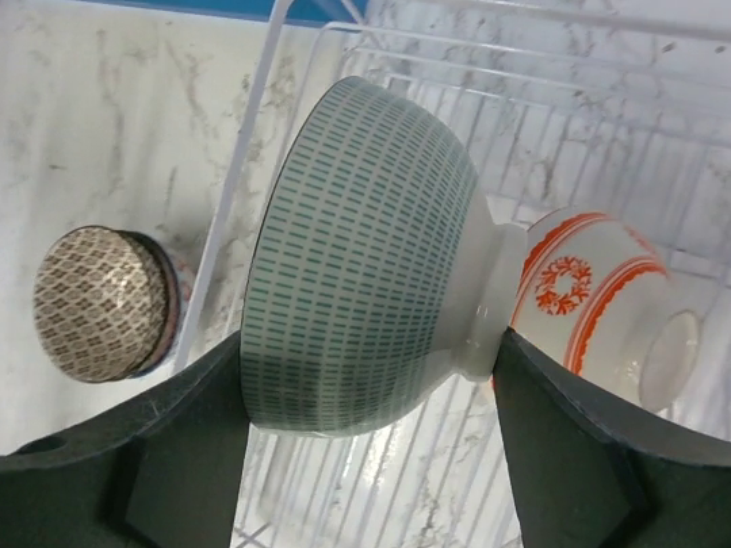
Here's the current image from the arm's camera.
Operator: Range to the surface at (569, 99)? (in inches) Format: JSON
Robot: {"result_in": 13.3}
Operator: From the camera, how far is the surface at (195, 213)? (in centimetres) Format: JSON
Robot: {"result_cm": 47.3}
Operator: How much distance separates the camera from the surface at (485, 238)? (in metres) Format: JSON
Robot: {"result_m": 0.137}
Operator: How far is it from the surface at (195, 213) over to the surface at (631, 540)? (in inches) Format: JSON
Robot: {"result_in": 17.9}
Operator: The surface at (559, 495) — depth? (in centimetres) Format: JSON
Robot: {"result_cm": 9.2}
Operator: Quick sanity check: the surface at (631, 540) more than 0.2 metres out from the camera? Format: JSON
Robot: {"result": false}
